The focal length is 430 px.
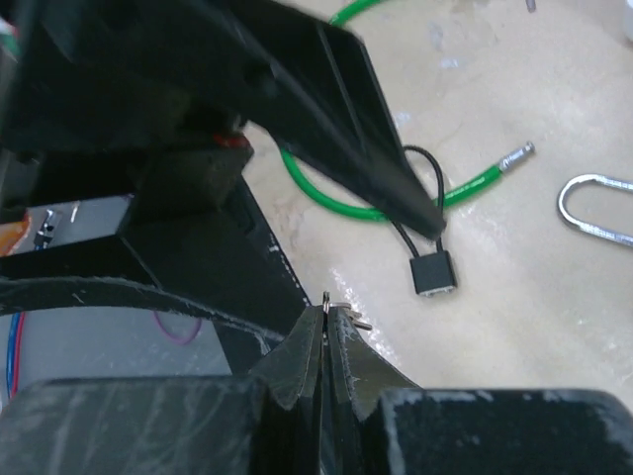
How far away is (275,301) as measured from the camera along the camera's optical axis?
0.187 m

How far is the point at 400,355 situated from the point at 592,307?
15.3 centimetres

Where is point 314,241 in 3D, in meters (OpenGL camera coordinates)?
(-0.002, -0.005, -0.442)

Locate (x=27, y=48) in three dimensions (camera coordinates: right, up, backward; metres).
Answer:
(-0.063, 0.041, -0.096)

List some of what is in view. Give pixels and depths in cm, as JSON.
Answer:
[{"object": "small black padlock", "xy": [432, 272], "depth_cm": 35.1}]

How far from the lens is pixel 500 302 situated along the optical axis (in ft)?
1.100

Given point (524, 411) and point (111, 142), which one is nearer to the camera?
point (524, 411)

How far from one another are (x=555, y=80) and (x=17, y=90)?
38.9 centimetres

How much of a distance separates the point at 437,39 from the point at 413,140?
0.111 metres

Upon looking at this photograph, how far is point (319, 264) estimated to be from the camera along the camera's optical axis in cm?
43.2

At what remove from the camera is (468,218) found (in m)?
0.366

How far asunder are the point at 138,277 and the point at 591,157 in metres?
0.338

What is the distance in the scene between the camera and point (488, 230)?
355 mm

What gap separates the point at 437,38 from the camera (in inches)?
16.96

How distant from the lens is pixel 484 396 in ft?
0.106

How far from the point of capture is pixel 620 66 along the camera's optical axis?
0.335 meters

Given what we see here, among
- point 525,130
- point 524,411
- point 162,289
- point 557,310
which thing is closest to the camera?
point 524,411
